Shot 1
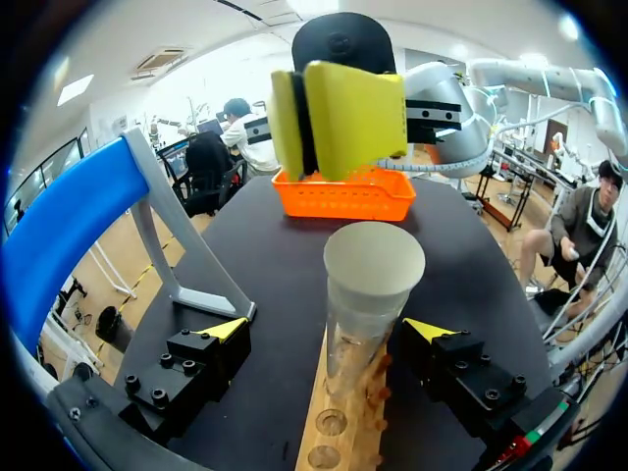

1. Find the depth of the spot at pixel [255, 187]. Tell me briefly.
Roughly 61.1 centimeters.
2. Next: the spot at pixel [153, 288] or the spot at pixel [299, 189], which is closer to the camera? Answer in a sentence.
The spot at pixel [299, 189] sits closer.
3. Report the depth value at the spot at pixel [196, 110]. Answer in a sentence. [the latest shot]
I'd say 221.7 centimeters.
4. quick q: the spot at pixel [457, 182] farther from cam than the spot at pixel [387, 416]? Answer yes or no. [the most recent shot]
yes
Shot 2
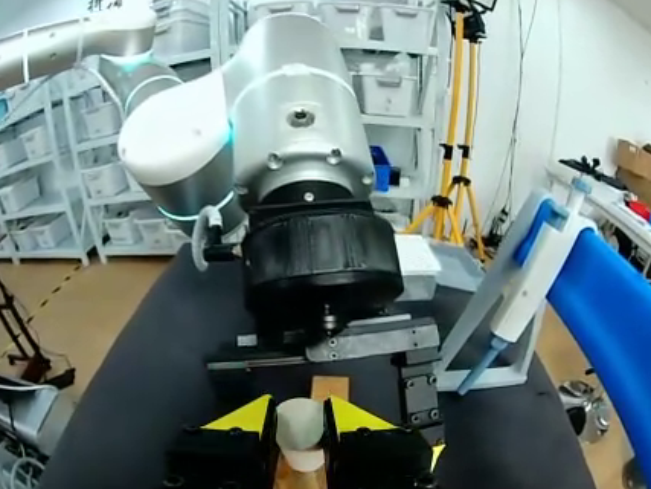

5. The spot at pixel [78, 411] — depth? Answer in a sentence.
It's about 29.9 centimeters away.
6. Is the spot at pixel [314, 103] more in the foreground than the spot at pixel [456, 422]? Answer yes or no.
yes
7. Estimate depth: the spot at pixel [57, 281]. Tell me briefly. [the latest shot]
Roughly 186.9 centimeters from the viewpoint.
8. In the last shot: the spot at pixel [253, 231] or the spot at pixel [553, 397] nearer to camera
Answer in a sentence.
The spot at pixel [253, 231] is the nearer one.
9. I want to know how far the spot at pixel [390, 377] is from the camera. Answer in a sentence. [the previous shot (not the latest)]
It's roughly 19.9 centimeters from the lens.
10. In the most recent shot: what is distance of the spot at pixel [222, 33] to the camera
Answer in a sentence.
That's 141.3 centimeters.
